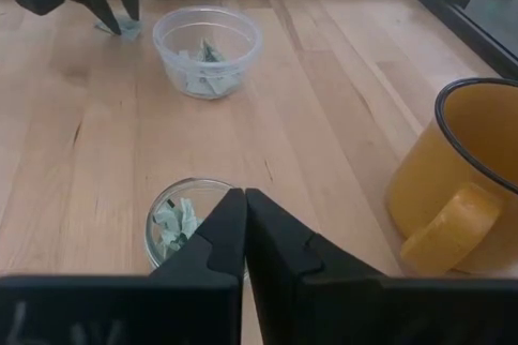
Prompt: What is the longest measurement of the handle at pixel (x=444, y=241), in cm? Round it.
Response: 6 centimeters.

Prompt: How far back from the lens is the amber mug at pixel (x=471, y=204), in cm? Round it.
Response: 18 centimeters.

